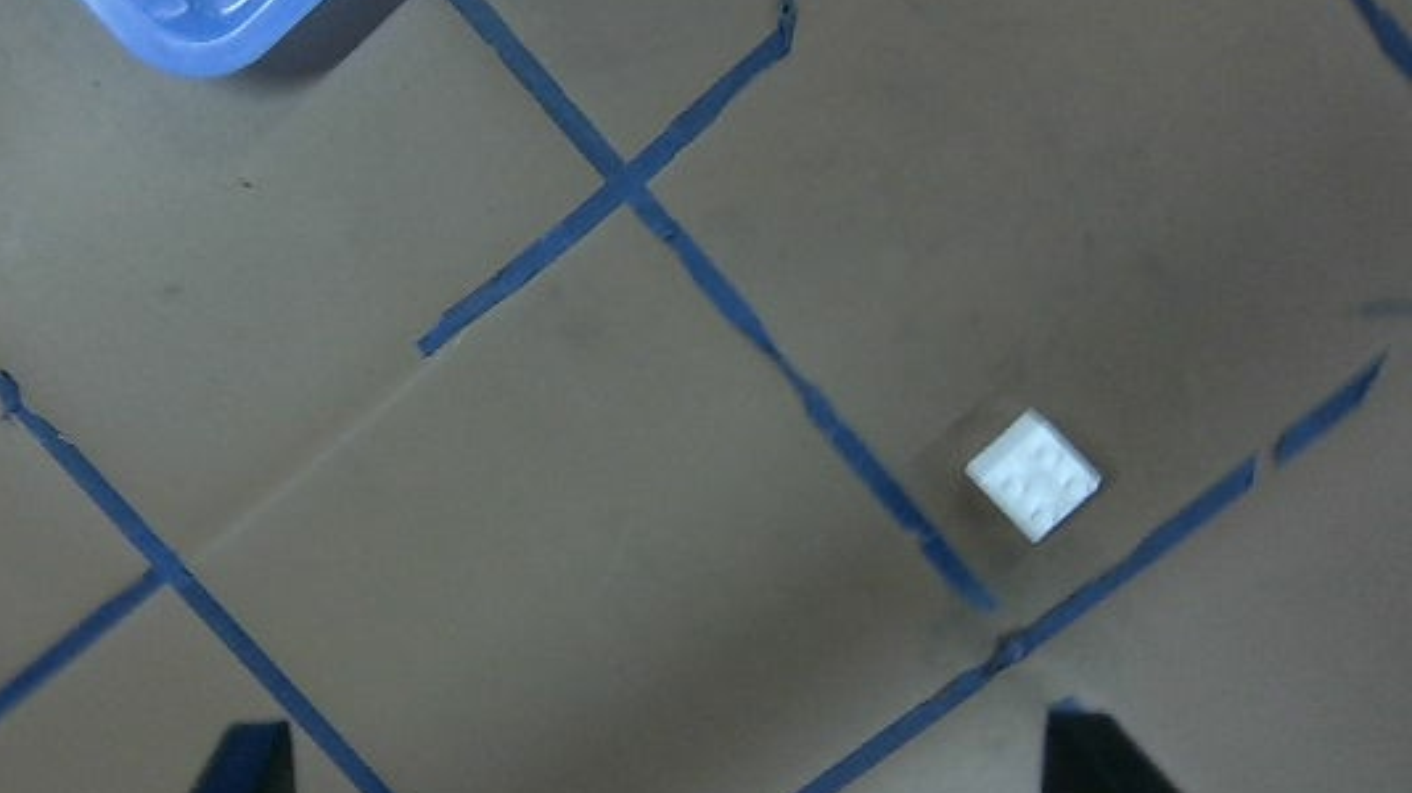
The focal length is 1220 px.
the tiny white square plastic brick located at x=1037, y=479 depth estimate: 456 mm.
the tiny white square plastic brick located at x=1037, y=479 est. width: 38 mm.
